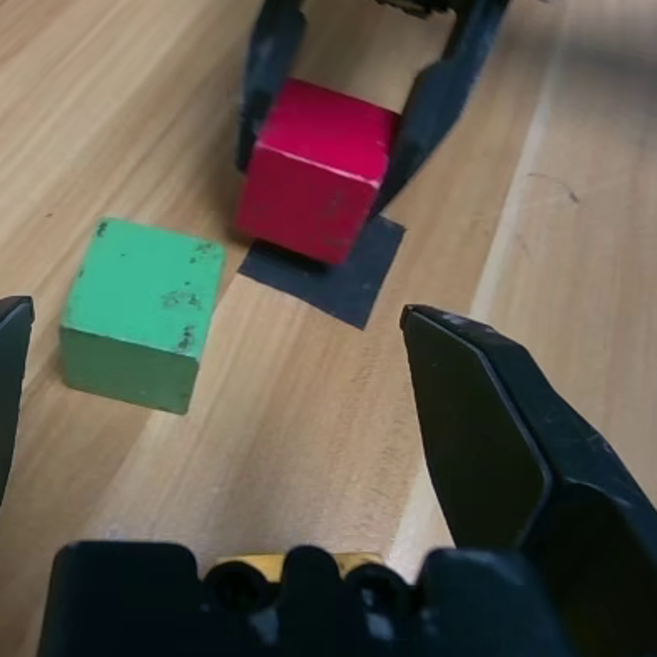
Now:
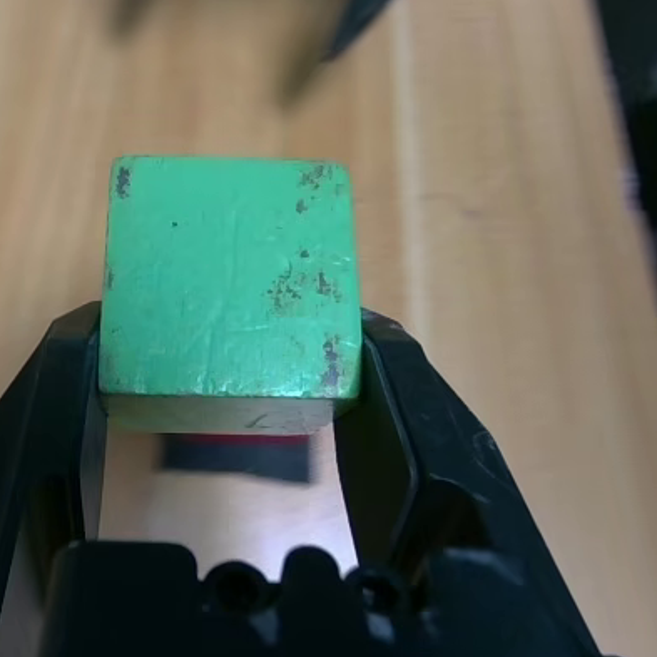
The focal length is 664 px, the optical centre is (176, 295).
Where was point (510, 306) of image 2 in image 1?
[587, 271]
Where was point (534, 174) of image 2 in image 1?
[644, 189]
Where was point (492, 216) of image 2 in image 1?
[593, 206]
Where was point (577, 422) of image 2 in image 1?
[621, 371]
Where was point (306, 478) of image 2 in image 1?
[360, 323]
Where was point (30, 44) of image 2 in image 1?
out of view
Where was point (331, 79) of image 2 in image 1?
[483, 75]
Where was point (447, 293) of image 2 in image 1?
[531, 244]
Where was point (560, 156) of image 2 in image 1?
out of view
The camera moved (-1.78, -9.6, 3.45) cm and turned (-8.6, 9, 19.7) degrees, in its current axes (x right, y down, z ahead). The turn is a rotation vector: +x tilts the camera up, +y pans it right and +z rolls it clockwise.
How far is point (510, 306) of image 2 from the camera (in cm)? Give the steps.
Match in image 1: (587, 271)
Lens distortion: small
Corrected for the turn = (587, 271) rotated by (8.6, -9, -19.7) degrees = (420, 63)
Parallax in y = 63 - 306 = -243 px
Pixels from centre = 63 - 295 = -232 px
Depth = (focal length × move down - pixels from centre × move ahead) / parallax = (664 × (-9.6) - (-232) × 3.45) / (-243) = (-6374.4 - (-800.4)) / (-243) = -5574 / (-243) = 22.9 cm
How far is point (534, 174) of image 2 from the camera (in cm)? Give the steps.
Match in image 1: (644, 189)
Lens distortion: small
Corrected for the turn = (644, 189) rotated by (8.6, -9, -19.7) degrees = (448, -32)
Parallax in y = -32 - 174 = -206 px
Pixels from centre = -32 - 295 = -327 px
Depth = (focal length × move down - pixels from centre × move ahead) / parallax = (664 × (-9.6) - (-327) × 3.45) / (-206) = (-6374.4 - (-1128.15)) / (-206) = -5246.25 / (-206) = 25.5 cm
